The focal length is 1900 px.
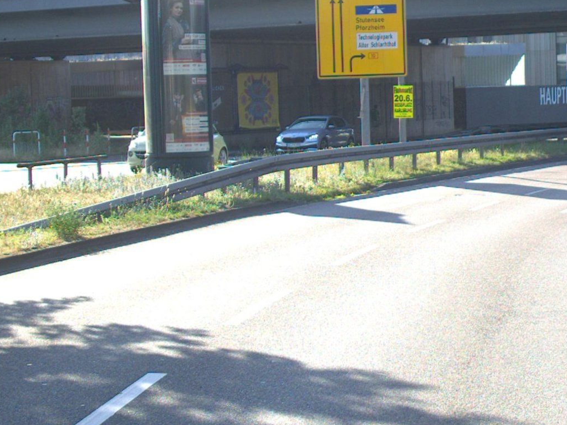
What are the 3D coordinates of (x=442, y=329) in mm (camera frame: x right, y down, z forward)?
(1248, 919, 14930)

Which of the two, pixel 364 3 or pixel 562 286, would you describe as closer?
pixel 562 286

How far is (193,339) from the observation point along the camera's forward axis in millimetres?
14149

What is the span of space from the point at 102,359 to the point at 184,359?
23.0 inches

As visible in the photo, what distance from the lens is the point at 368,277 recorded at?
19.7 m

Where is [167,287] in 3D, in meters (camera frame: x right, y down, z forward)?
(-1.12, 0.72, 18.38)

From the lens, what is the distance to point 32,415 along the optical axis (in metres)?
10.4

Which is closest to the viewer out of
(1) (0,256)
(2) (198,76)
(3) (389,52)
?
(1) (0,256)

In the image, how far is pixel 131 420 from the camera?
33.8ft

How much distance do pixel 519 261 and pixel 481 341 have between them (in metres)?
7.51

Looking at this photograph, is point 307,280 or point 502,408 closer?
point 502,408

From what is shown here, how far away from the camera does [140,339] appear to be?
14162mm

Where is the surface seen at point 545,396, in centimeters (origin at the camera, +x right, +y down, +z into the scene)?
(157, 110, 1139)

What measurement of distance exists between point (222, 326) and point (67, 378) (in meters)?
3.20

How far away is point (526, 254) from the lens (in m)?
23.0

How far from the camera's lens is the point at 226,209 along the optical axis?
96.0 feet

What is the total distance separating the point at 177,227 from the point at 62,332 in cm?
1174

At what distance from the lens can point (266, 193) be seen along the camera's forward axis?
107ft

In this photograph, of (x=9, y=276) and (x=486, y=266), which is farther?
(x=486, y=266)

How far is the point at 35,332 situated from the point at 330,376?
318cm

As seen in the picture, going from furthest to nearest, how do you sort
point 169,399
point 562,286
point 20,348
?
point 562,286
point 20,348
point 169,399

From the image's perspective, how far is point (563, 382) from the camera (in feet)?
39.5

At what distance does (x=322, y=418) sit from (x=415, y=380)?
1.74m
